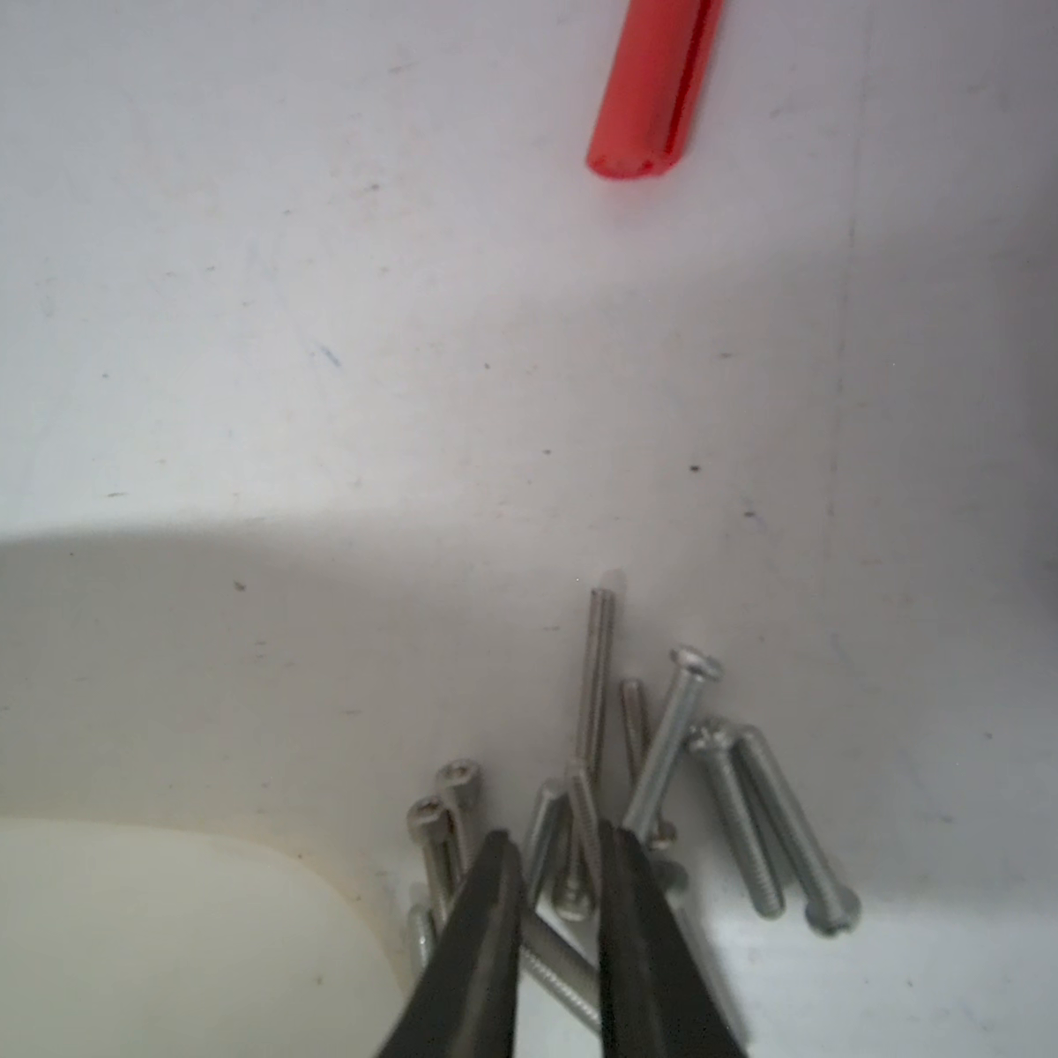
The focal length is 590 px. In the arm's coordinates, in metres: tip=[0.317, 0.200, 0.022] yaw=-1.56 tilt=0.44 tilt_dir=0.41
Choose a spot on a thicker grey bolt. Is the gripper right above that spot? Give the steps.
Thicker grey bolt: pixel (711, 743)
Going straight down, the gripper lands at: (561, 817)
Offset right in the picture: about 0.026 m
Offset up in the picture: about 0.015 m
Picture right, in the arm's axes = (cos(yaw), sin(yaw)) = (cos(-1.56), sin(-1.56)) = (0.011, -1.000)
Picture up, in the arm's axes = (-sin(yaw), cos(yaw)) = (1.000, 0.011)
Move = offset right * picture right + offset up * picture up = 0.026 * (0.011, -1.000) + 0.015 * (1.000, 0.011) = (0.015, -0.026) m
New position = tip + move = (0.317, 0.200) + (0.015, -0.026) = (0.332, 0.174) m
Distance to move = sqrt(0.015^2 + (-0.026)^2) = 0.030 m
Lined up (within 0.02 m)? 0.030 >= 0.02, so no
